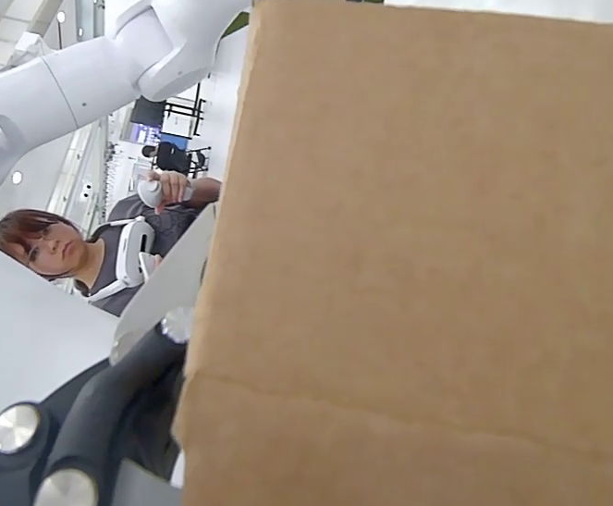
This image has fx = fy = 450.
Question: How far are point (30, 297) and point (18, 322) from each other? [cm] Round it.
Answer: Around 3 cm.

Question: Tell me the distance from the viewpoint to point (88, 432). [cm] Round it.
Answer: 6 cm or so.

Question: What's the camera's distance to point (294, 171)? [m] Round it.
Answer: I'd say 0.07 m.

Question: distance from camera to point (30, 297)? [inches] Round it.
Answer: Roughly 14 in from the viewpoint.

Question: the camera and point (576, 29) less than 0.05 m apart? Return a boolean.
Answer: false

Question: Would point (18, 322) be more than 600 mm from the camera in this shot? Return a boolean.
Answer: false

